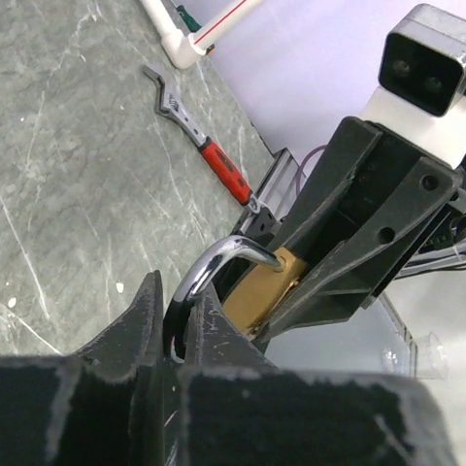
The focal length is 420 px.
How far forward along the gripper's axis does the red-handled wrench located at column 170, row 109 sit relative to the gripper's fingertips?
A) 1.106 m B) 0.385 m C) 0.652 m
=> B)
I need to center on the red-handled wrench located at column 170, row 109. Shift left or right?
A) right B) left
=> B)
